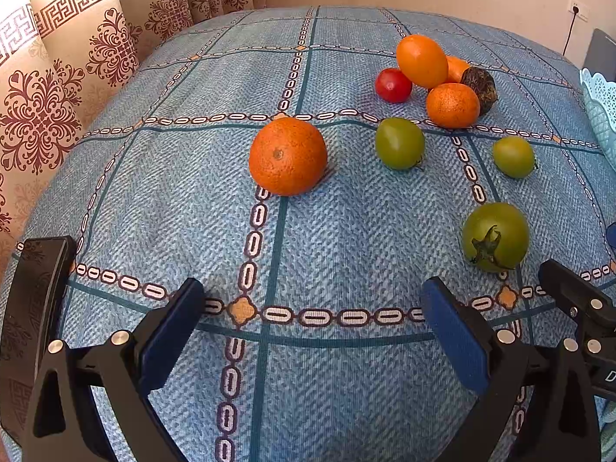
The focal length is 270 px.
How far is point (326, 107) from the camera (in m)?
0.186
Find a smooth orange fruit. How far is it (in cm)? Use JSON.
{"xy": [422, 61], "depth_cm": 15.3}
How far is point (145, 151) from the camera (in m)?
0.169
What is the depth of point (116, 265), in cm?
11.7
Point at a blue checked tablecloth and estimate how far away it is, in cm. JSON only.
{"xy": [182, 191], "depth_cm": 14.7}
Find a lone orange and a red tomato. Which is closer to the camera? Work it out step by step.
Lone orange: at (288, 156), depth ~ 12.0 cm
Red tomato: at (393, 85), depth ~ 18.2 cm
Compare the depths: 12.0 < 18.2
Closer to the camera: lone orange
